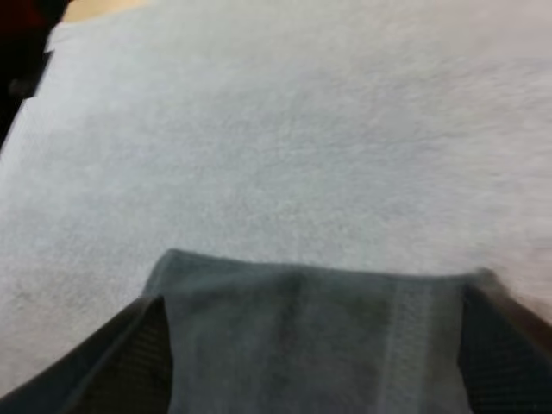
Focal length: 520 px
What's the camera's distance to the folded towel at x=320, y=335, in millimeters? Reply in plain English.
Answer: Along the camera's viewing axis, the folded towel at x=320, y=335 is 341 millimetres out.
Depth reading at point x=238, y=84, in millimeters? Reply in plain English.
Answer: The depth of point x=238, y=84 is 472 millimetres.
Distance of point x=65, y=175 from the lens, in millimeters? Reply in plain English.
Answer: In camera coordinates, point x=65, y=175 has a depth of 555 millimetres.
